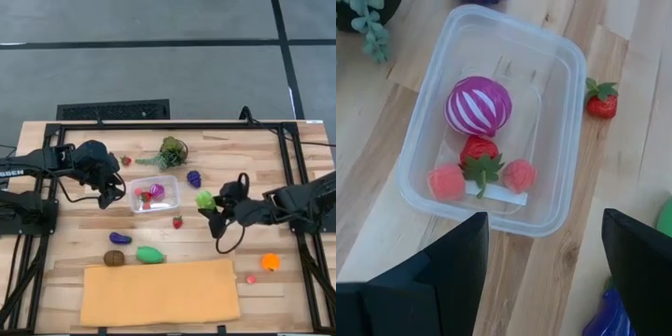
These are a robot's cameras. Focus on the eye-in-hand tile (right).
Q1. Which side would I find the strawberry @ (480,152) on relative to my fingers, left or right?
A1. left

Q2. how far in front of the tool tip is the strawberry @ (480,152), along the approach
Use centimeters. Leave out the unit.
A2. 13

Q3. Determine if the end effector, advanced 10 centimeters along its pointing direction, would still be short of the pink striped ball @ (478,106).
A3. Yes.

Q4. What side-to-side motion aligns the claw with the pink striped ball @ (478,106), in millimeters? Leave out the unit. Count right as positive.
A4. -39

